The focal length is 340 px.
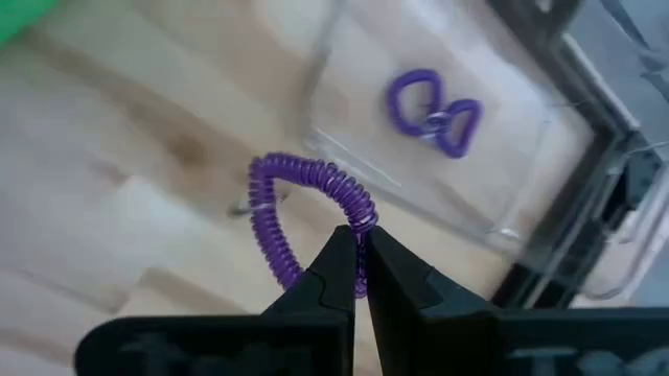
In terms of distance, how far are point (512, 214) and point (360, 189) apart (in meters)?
0.28

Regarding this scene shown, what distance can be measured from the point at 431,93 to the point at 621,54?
209mm

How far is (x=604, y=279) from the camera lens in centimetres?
36.1

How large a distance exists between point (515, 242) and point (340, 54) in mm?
246

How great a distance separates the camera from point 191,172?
23.5cm

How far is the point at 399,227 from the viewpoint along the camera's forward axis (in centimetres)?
29.1

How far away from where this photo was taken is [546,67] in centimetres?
30.9

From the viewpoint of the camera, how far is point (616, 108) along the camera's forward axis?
318 mm

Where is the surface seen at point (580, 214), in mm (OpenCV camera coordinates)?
(248, 28, 338)

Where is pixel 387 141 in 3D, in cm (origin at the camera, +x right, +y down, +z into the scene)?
(4.4, -3.7, 27.6)

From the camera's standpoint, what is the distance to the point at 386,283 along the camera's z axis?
76 millimetres

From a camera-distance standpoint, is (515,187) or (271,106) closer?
(271,106)

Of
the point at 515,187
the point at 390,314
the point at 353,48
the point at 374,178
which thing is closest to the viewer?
the point at 390,314

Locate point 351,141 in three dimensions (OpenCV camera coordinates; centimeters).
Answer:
(1.5, -3.6, 26.7)

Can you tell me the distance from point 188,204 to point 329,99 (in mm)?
127

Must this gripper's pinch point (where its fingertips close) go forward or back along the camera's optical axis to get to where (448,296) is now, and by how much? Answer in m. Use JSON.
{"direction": "back", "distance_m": 0.046}

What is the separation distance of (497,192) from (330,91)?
7.25 inches

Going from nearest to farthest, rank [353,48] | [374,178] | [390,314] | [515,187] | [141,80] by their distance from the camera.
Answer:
[390,314]
[141,80]
[353,48]
[374,178]
[515,187]

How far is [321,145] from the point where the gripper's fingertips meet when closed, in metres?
0.16

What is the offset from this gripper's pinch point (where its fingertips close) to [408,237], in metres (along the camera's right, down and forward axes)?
(0.055, 0.025, 0.186)

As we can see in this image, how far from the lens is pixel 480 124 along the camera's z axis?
0.30 m

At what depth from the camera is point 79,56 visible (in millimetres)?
205

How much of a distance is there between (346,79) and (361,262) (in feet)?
0.63

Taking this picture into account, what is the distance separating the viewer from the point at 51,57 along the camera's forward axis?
0.661 feet

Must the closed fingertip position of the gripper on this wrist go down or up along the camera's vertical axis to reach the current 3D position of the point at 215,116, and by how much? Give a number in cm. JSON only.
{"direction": "up", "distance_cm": 6.7}

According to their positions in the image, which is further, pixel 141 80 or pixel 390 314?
pixel 141 80

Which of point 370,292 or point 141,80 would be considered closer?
point 370,292
